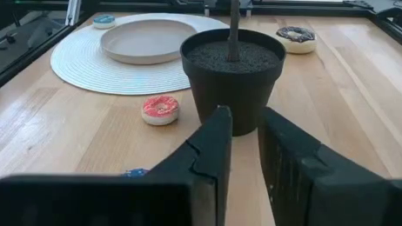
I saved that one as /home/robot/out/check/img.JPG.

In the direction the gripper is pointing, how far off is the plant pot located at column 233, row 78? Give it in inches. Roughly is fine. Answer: 7 in
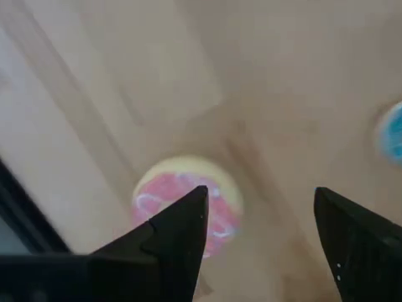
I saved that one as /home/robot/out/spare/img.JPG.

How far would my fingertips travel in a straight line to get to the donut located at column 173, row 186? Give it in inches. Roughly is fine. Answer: 4 in
